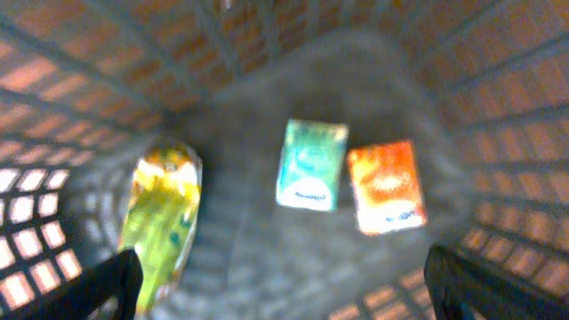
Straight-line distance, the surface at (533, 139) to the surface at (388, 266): 16.0 centimetres.
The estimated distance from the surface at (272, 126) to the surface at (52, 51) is 17.5 centimetres.
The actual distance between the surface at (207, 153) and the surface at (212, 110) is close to 4.2 centimetres.
